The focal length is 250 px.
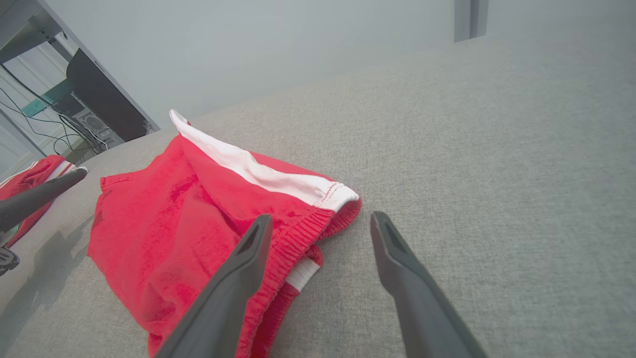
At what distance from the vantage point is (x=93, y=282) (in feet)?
0.694

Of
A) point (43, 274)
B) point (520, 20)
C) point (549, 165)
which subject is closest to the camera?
point (549, 165)

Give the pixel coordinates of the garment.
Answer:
[174, 224]

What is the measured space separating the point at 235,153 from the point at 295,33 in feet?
1.570

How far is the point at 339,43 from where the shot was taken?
570mm

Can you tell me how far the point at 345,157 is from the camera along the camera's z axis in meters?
0.209

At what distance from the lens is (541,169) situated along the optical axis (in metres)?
0.145

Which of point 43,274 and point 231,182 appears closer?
point 231,182

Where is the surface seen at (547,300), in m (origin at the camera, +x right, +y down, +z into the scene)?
(0.100, 0.054, 0.103)

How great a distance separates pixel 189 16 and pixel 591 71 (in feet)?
2.369

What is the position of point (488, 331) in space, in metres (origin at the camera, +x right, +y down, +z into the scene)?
(0.074, 0.067, 0.104)

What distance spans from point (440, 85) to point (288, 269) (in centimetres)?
22.9

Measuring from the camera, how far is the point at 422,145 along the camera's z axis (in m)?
0.191

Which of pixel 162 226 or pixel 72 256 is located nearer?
pixel 162 226

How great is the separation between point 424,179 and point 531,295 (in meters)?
0.083

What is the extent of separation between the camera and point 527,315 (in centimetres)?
10.2

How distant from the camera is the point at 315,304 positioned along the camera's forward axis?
0.137 meters

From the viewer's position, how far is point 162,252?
0.548 ft
